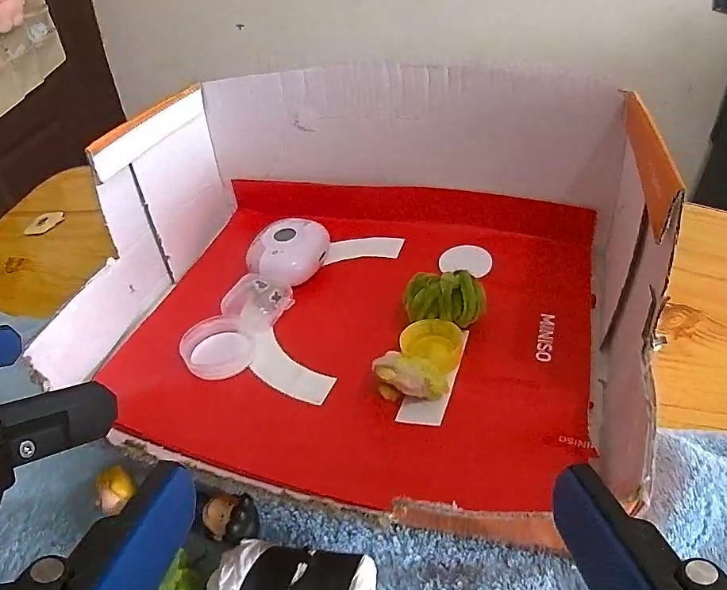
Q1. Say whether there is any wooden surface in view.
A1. Yes, there is a wooden surface behind the box on both sides.

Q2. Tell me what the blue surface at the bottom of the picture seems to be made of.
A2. It seems to be made of a soft, fluffy fabric like towelling.

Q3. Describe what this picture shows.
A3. An open box with a red floor holds a white rounded device, clear plastic pieces, a green bundle, a yellow round item and some white shapes, with gripper parts at the edges of the view.

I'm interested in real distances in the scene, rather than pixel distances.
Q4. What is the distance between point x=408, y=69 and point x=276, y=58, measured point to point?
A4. Roughly 115.6 cm.

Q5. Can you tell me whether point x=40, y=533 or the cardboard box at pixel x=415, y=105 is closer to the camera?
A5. Point x=40, y=533.

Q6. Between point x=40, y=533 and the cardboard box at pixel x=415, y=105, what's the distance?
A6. Roughly 31.2 cm.

